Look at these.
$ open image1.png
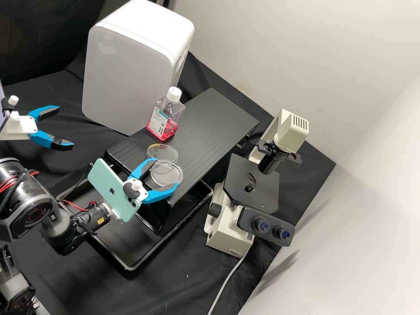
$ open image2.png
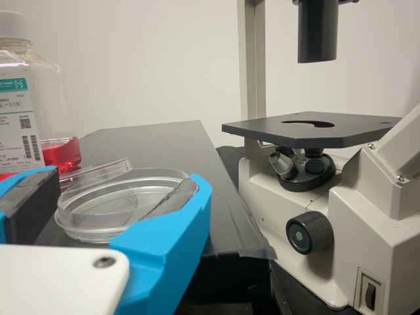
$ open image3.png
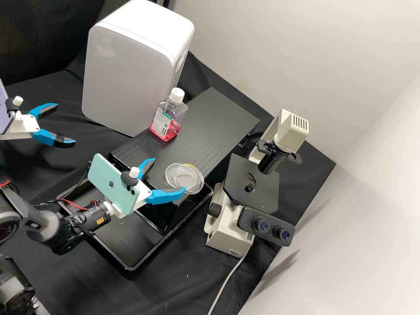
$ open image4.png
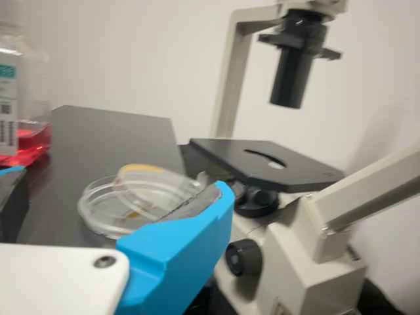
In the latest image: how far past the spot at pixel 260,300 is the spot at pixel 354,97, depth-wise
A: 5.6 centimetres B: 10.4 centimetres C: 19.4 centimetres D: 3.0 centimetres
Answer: C
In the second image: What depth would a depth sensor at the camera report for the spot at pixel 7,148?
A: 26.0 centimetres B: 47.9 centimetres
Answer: A
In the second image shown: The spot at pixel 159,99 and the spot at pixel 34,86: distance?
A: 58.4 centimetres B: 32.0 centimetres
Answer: A
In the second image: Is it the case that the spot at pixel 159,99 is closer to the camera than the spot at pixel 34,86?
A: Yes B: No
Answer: B
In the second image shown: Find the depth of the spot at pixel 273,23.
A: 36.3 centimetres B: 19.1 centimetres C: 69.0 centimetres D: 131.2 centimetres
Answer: C
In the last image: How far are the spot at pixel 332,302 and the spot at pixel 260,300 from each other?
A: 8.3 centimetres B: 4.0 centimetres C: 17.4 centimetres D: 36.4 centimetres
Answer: A
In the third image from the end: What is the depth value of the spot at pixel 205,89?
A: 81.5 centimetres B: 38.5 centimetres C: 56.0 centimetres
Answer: A
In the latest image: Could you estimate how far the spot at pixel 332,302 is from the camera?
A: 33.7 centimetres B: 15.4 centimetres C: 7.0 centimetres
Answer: A
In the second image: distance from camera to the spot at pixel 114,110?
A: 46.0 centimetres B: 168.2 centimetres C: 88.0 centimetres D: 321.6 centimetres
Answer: C
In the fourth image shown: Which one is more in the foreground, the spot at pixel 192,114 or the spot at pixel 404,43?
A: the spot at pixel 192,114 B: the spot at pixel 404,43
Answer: B
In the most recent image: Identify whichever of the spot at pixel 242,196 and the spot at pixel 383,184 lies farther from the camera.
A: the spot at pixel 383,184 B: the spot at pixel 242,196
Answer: B
